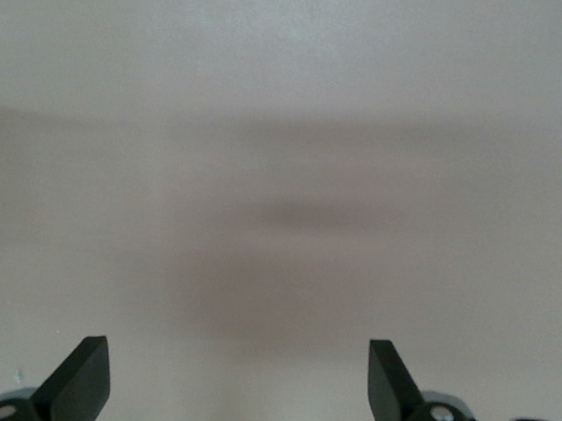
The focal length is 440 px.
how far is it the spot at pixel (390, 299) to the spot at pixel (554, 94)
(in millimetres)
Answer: Close to 298 millimetres.
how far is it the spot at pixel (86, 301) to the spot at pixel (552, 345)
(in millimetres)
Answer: Close to 607 millimetres.
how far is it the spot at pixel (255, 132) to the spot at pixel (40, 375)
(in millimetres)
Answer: Close to 478 millimetres.
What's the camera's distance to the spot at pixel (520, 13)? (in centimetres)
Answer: The spot at pixel (520, 13) sits about 44.6 centimetres away.
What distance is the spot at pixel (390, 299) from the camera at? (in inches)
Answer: That's 22.1 inches.
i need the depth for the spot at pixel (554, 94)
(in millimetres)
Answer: 470 millimetres or so.
